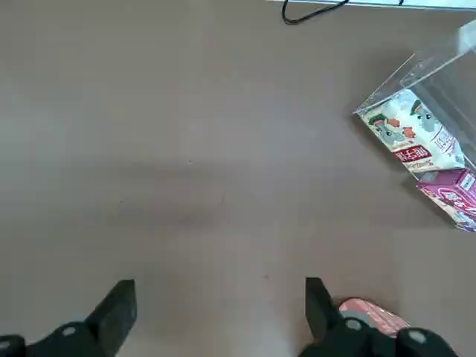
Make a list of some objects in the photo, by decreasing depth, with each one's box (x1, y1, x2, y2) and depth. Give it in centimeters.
- pink snack box: [416, 169, 476, 216]; 44.6 cm
- white snack bag: [361, 89, 465, 173]; 44.3 cm

